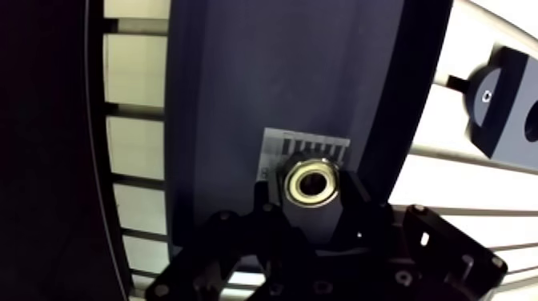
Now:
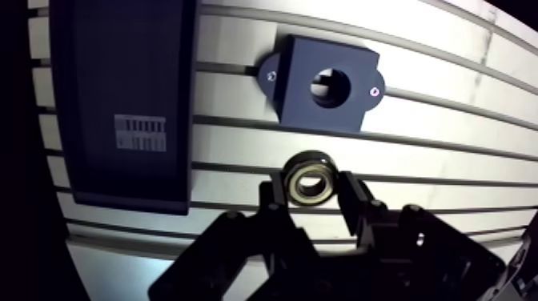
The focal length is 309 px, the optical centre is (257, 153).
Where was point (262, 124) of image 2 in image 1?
[447, 153]
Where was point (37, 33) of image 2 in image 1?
out of view
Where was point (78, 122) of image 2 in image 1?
[191, 136]
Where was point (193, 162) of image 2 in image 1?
hidden
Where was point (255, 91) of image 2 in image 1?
[461, 111]
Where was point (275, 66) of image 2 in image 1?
[493, 84]
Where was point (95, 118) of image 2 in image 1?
[226, 130]
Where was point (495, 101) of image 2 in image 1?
out of view
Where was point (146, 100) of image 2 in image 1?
[326, 109]
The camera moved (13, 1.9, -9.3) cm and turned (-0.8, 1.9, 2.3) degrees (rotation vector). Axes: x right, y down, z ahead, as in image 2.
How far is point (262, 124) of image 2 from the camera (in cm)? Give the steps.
In image 1: (447, 153)
Lens distortion: too large to triangulate
Depth ≈ 29.2 cm
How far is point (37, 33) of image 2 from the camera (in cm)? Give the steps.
In image 1: out of view, so can't triangulate
Depth ≈ 21.8 cm
